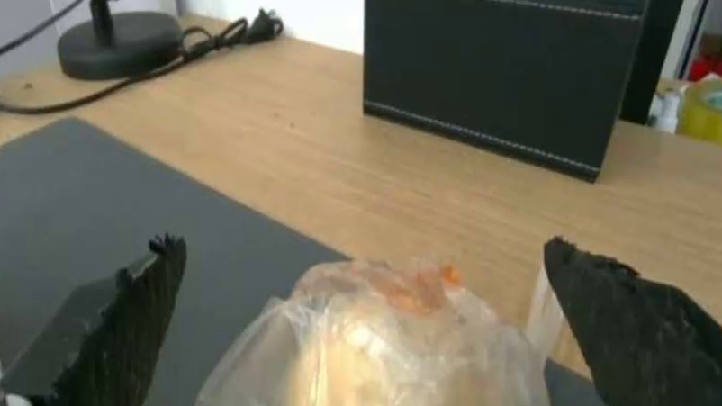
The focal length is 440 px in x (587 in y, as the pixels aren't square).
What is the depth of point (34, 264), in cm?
26.4
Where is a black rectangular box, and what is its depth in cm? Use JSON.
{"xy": [509, 54], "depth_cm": 31.9}
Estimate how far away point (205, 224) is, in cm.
28.4
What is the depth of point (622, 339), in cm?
9.4
